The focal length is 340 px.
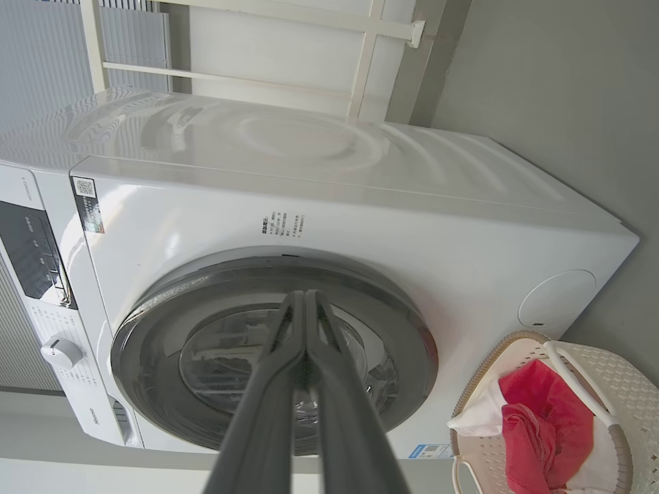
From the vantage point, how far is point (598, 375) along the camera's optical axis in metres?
0.40

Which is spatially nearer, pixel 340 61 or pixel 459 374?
pixel 459 374

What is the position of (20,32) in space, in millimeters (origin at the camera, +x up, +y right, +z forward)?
(644, -912, 920)

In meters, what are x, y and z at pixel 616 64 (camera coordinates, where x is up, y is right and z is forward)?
(0.267, 0.419, 0.535)

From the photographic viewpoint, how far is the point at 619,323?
48.5 centimetres

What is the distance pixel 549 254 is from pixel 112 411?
2.372 ft

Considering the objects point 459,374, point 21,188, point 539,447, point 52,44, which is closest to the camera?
point 21,188

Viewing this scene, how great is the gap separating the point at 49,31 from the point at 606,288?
1.47 m

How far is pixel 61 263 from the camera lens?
1.277ft

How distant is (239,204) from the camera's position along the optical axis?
368mm

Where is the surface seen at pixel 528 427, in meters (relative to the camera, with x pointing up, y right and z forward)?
(-0.245, 0.269, 0.458)

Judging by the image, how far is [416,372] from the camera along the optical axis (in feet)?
1.60

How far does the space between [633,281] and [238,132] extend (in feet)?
1.99

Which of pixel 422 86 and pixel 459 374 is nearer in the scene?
pixel 459 374

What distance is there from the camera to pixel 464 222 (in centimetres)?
41.5

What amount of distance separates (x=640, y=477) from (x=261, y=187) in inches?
18.58

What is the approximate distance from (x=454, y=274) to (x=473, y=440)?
1.055 ft

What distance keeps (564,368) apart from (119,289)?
54.5cm

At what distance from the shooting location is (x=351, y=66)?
3.888ft

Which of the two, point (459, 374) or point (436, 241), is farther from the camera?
point (459, 374)

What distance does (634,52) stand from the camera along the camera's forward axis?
50.7 cm

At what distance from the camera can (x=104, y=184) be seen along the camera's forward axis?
342 mm

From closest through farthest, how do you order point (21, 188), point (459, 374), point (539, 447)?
1. point (21, 188)
2. point (539, 447)
3. point (459, 374)
